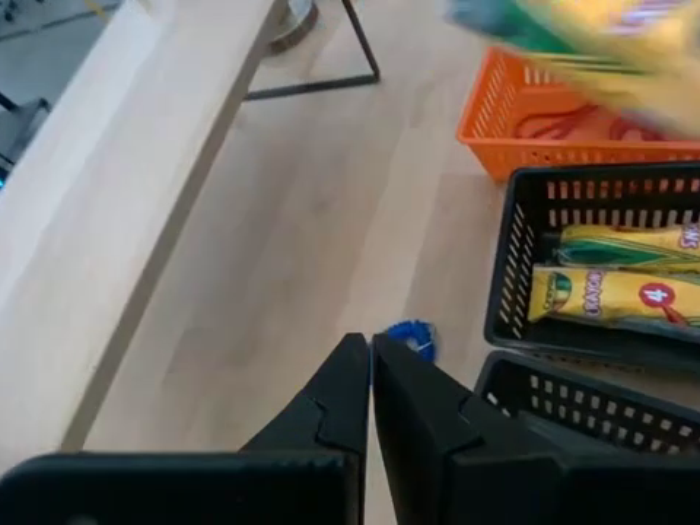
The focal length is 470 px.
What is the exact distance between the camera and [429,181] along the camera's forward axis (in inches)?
14.92

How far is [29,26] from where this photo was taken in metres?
3.49

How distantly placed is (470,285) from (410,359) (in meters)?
0.24

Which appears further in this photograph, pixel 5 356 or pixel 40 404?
pixel 5 356

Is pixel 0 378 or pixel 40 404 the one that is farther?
pixel 0 378

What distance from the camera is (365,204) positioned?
0.39 meters

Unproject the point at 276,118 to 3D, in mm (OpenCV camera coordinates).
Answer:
(-78, -152, 496)

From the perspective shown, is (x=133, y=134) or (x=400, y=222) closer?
(x=133, y=134)

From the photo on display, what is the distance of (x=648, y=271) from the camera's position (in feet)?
0.88

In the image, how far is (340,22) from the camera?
0.53 meters

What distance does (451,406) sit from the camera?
71 millimetres

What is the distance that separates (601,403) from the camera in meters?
0.23

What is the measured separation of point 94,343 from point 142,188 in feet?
0.31

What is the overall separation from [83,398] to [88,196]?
0.14 metres

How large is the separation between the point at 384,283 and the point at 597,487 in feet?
1.03

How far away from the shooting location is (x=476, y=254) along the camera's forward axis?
0.33 metres

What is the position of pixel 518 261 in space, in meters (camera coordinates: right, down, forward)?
(0.099, 0.000, 0.286)
